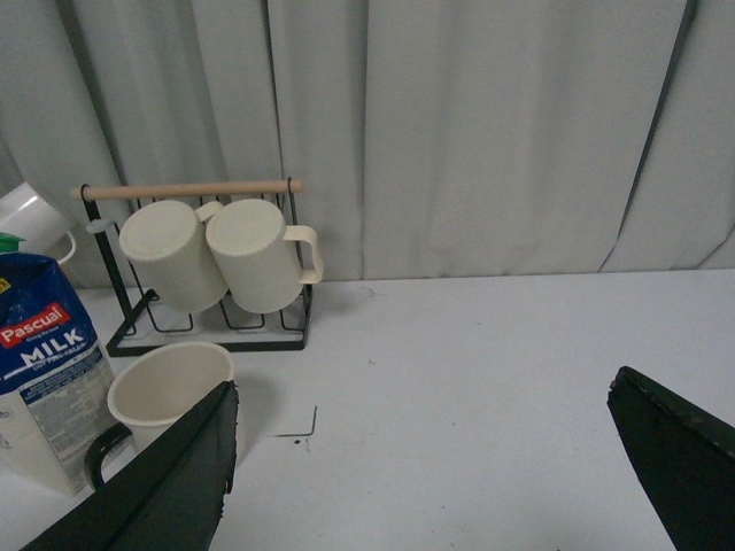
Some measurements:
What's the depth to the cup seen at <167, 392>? 40.4 cm
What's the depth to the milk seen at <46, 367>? 32.5 cm
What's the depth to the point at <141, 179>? 55.3 cm
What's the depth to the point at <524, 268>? 65.2 cm
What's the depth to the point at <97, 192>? 48.2 cm
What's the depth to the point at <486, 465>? 38.9 cm
